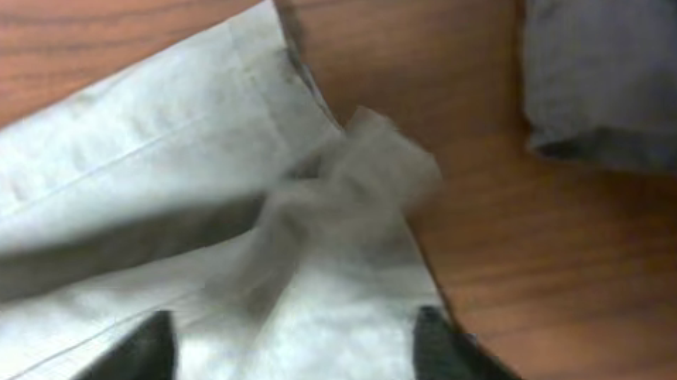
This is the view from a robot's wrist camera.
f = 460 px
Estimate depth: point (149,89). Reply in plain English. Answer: Estimated at 17.9 cm.
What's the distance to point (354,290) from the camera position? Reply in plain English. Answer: Roughly 16.4 cm from the viewpoint.
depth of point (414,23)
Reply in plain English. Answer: Close to 17.8 cm.
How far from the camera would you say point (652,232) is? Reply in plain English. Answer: 16.4 cm.
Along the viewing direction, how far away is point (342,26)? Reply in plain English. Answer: Around 17.9 cm.
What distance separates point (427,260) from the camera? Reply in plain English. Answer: 16.6 cm or so.
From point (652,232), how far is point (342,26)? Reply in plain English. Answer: ~13.0 cm
